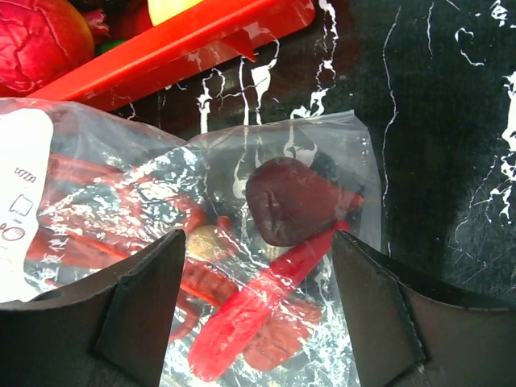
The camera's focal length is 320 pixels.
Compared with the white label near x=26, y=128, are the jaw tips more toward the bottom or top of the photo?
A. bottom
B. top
A. bottom
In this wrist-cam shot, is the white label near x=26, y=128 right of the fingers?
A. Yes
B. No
B. No
